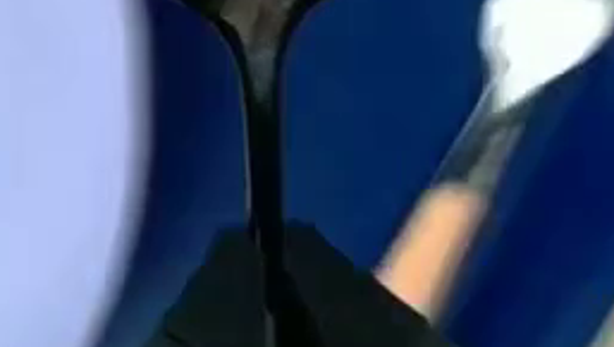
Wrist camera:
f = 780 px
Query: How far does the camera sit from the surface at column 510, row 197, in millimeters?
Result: About 182 millimeters.
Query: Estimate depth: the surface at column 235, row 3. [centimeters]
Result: About 9.6 centimeters.
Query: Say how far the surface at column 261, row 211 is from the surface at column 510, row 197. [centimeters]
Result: About 9.2 centimeters.
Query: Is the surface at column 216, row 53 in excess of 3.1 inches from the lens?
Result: Yes.
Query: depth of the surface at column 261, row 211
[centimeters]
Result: About 10.5 centimeters.
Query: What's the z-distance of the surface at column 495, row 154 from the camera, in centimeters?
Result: About 18.1 centimeters.
